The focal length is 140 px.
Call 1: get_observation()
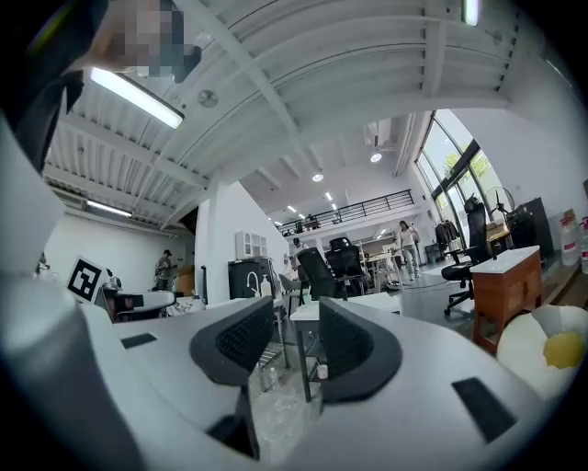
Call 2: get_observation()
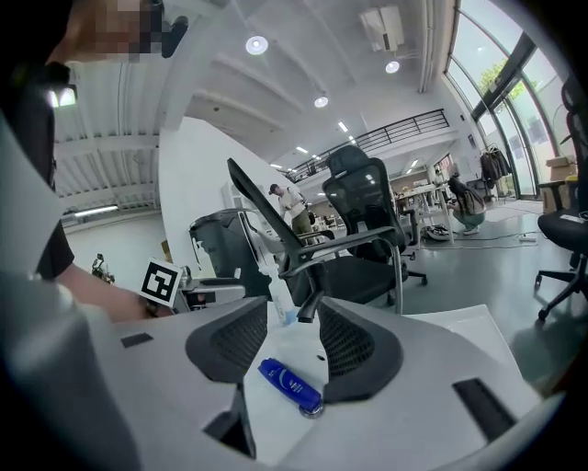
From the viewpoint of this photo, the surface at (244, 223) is 5 feet away.
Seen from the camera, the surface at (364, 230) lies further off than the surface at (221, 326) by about 3 feet.
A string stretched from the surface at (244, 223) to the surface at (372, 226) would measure 4 feet.
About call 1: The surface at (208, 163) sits 6 feet from the camera.
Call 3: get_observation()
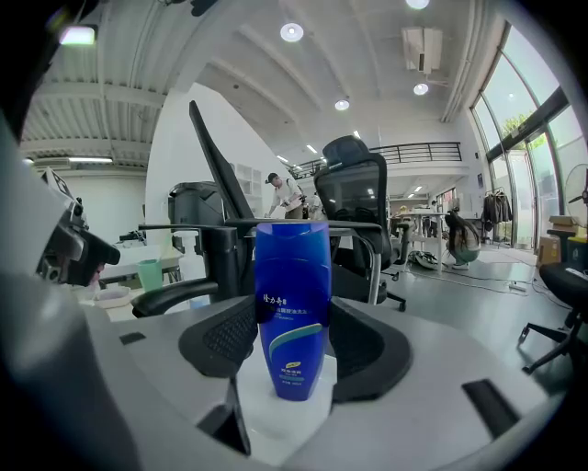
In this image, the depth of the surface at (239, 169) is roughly 9 feet.
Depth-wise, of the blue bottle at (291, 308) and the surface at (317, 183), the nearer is the blue bottle at (291, 308).
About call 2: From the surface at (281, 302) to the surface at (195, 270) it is 5 feet.
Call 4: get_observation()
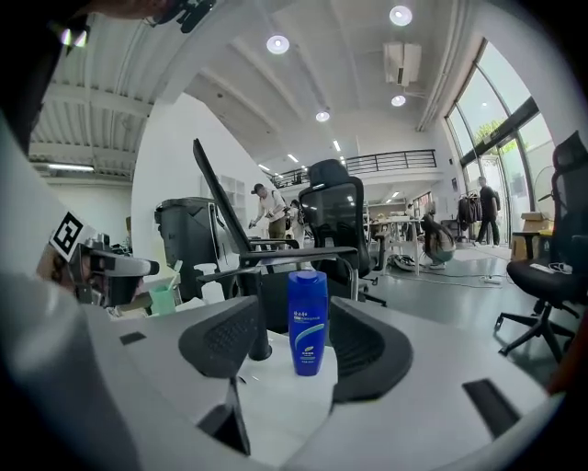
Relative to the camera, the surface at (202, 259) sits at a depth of 4 feet.
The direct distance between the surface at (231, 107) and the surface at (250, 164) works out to 12 feet.
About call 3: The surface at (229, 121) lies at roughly 8 feet from the camera.
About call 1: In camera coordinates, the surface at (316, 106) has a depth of 4 feet.
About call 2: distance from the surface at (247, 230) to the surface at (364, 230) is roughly 4 feet
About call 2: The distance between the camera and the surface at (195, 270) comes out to 4 feet.
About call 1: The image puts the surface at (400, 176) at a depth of 18 feet.
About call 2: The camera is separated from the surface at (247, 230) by 5 feet.
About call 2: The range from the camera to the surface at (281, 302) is 1 foot.
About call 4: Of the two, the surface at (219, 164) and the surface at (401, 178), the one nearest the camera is the surface at (219, 164).
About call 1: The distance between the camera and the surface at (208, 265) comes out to 6 feet.
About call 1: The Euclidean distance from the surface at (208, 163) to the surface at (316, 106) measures 6 feet.
